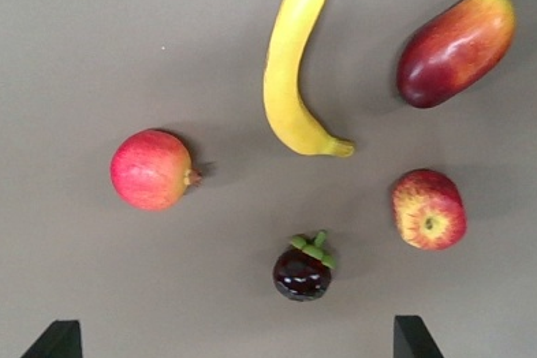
**Question:** If a spotlight sweeping sideways lit the banana first and then the apple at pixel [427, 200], which way was it moving, left or right? Return JSON.
**Answer:** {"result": "right"}

**Question:** If a box is put right beside the banana on its left-hand side in the picture, is it horizontally closer to the apple than the banana is? Return JSON.
**Answer:** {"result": "no"}

